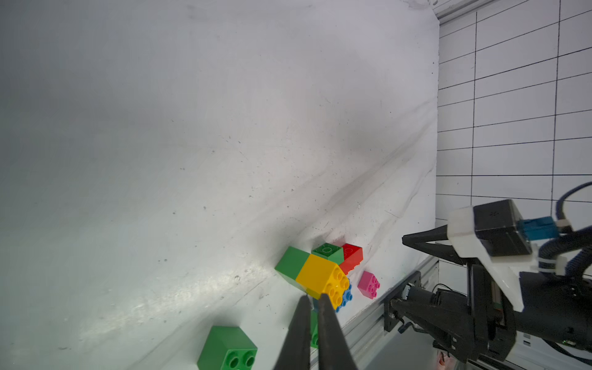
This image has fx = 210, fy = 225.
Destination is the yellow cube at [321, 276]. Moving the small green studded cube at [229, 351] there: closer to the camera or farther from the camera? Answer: farther
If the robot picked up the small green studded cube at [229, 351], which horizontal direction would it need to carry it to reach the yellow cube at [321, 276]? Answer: right
